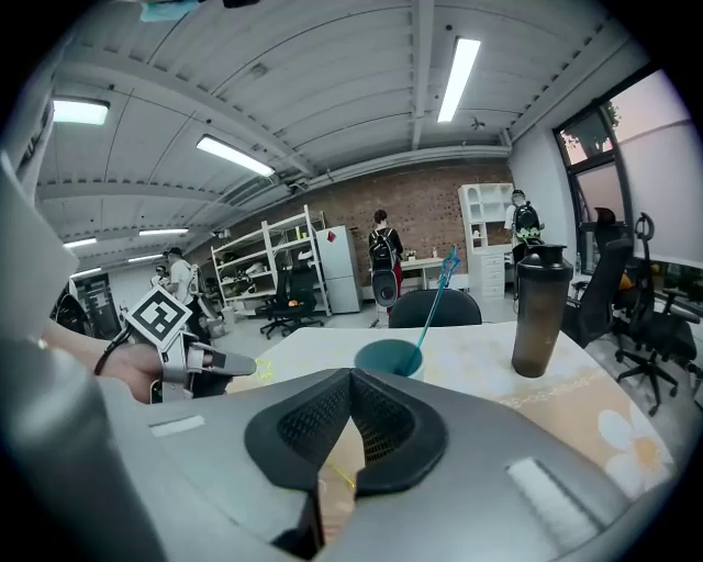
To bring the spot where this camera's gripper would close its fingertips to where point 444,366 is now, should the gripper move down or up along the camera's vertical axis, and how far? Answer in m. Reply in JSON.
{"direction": "down", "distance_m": 0.108}

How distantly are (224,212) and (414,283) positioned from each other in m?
4.844

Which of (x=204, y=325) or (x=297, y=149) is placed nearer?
(x=297, y=149)

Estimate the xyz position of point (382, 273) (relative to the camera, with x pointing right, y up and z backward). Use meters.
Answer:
(0.387, 0.151, -2.016)

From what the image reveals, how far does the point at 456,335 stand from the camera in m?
0.382

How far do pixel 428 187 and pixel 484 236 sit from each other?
1313 millimetres

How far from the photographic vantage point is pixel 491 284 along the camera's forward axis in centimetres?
215.2

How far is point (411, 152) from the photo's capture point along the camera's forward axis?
85.39 inches

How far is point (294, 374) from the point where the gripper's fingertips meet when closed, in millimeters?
315

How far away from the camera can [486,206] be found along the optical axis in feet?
7.294

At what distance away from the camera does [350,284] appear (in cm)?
278.3

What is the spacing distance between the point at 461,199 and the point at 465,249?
2.972 feet

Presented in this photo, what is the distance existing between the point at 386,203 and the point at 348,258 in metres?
1.303

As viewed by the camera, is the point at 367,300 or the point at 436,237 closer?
the point at 436,237

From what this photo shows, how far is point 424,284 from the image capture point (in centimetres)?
254.7

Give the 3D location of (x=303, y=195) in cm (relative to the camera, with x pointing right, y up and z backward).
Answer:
(-101.6, 193.7, -324.2)

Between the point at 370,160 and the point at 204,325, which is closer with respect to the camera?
the point at 370,160

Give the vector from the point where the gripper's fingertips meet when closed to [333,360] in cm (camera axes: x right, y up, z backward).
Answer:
(-3.7, -13.1, -28.4)

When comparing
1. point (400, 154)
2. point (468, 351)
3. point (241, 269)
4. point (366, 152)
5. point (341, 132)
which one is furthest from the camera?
point (241, 269)

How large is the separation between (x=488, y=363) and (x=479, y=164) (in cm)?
374.7

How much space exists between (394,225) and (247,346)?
127.89 inches

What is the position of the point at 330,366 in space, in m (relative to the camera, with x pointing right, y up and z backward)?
(-0.050, -0.189, -0.370)

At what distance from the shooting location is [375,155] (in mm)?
2718

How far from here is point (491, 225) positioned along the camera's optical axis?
92.63 inches

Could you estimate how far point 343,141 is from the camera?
2170mm

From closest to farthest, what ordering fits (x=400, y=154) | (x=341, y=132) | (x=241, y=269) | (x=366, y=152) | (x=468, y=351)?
(x=468, y=351) → (x=341, y=132) → (x=400, y=154) → (x=366, y=152) → (x=241, y=269)

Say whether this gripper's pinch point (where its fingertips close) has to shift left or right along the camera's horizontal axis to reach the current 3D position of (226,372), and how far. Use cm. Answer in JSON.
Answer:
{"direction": "left", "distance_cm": 16.2}
